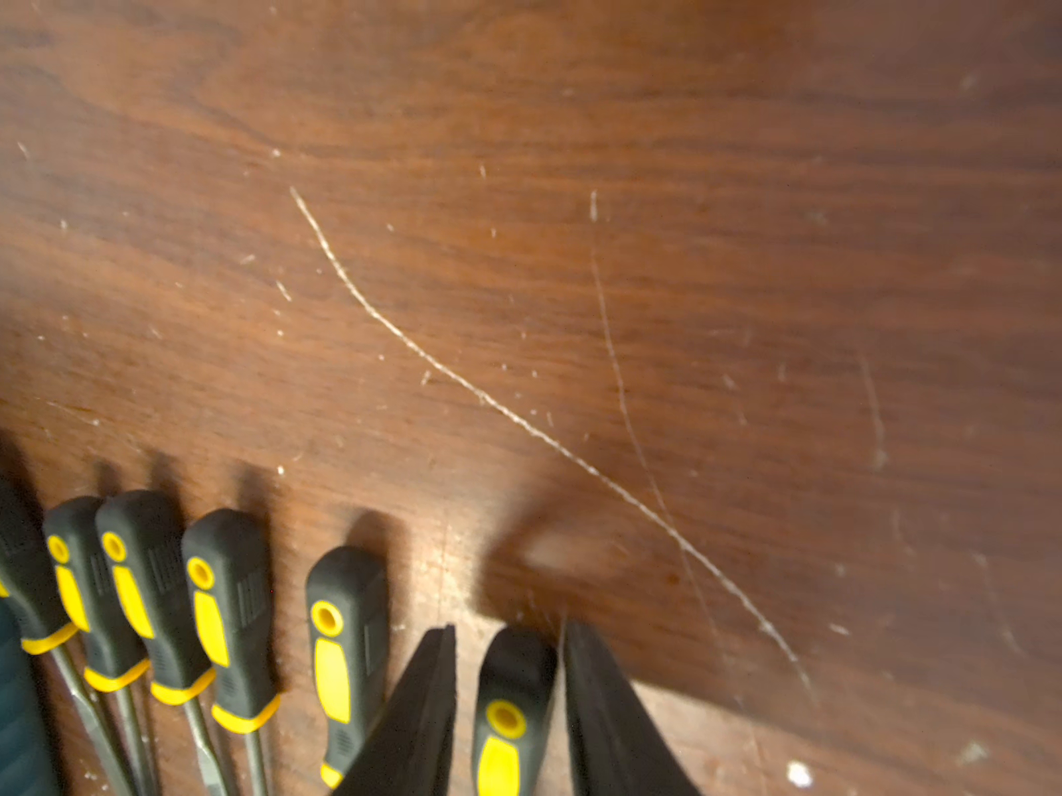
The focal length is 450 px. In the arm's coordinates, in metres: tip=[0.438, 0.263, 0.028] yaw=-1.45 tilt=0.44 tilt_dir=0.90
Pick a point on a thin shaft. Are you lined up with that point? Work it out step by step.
Thin shaft: at (97, 725)
Where the gripper would land: (510, 659)
Gap right in the picture ≈ -0.163 m
Gap up in the picture ≈ -0.075 m
Picture right, in the arm's axes = (cos(yaw), sin(yaw)) = (cos(-1.45), sin(-1.45)) = (0.121, -0.993)
Picture up, in the arm's axes = (-sin(yaw), cos(yaw)) = (0.993, 0.121)
Move = gap right * picture right + gap up * picture up = -0.163 * (0.121, -0.993) + (-0.075) * (0.993, 0.121) = (-0.094, 0.153) m
Target = tip + move = (0.438, 0.263) + (-0.094, 0.153) = (0.344, 0.416) m
Length of the move = sqrt((-0.094)^2 + 0.153^2) = 0.180 m
Lined up (within 0.02 m)? 0.180 >= 0.02, so no
